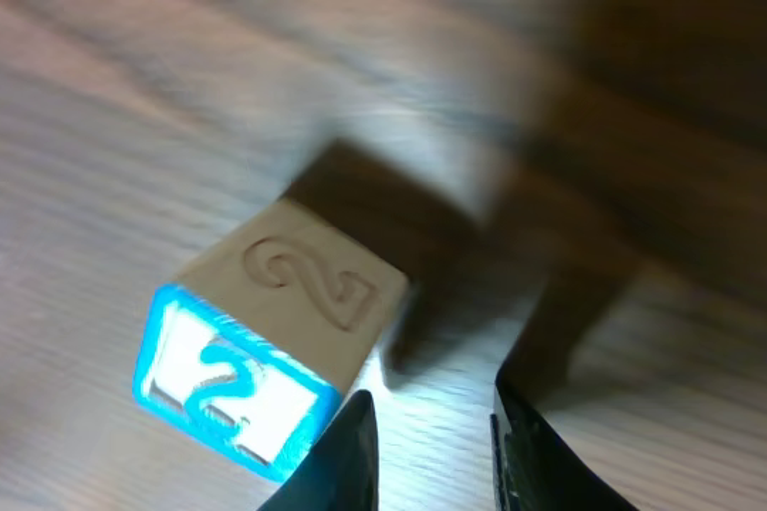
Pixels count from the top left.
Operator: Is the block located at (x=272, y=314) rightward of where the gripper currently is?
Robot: No
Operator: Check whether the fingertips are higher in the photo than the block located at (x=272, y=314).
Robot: No
